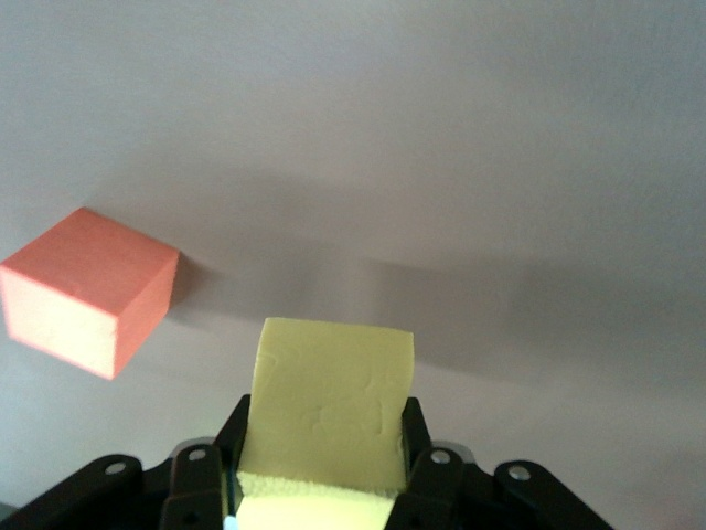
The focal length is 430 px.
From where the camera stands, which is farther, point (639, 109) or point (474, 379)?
point (474, 379)

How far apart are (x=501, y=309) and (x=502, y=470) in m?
0.131

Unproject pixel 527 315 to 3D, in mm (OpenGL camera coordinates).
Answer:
(92, -24, -229)

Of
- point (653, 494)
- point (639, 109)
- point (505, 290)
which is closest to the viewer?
point (639, 109)

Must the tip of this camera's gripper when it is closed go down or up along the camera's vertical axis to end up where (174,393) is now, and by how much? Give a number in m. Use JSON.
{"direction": "down", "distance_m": 0.040}

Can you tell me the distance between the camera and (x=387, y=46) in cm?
16.4

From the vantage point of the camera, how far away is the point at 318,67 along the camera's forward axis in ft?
0.568

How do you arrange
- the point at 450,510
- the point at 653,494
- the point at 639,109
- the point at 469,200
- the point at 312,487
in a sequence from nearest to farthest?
the point at 450,510 < the point at 312,487 < the point at 639,109 < the point at 469,200 < the point at 653,494

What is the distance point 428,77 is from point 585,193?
83mm

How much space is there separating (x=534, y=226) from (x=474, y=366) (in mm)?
102

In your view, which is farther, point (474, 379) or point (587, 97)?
point (474, 379)

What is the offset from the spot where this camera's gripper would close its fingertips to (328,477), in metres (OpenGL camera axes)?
(0.002, 0.003, 0.043)

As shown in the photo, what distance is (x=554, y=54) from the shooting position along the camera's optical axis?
6.06 inches

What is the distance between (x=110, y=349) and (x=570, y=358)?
25.3 centimetres

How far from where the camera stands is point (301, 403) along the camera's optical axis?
0.452ft

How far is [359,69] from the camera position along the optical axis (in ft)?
0.559

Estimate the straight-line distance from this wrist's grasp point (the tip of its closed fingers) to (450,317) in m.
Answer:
0.105

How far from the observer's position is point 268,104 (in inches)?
7.35

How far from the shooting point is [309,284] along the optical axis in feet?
0.809

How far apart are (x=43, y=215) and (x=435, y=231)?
233 mm

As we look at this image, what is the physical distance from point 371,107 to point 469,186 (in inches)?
2.17

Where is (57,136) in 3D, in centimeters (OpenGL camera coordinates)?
(-15.5, 6.9, -22.0)

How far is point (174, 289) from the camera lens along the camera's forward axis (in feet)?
0.897

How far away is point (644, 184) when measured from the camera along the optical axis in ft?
0.576

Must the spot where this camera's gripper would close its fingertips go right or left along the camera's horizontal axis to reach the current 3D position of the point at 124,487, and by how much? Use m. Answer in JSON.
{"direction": "left", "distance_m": 0.046}

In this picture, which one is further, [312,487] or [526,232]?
[526,232]

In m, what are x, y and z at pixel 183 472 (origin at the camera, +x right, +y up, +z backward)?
(-0.044, -0.051, -0.107)
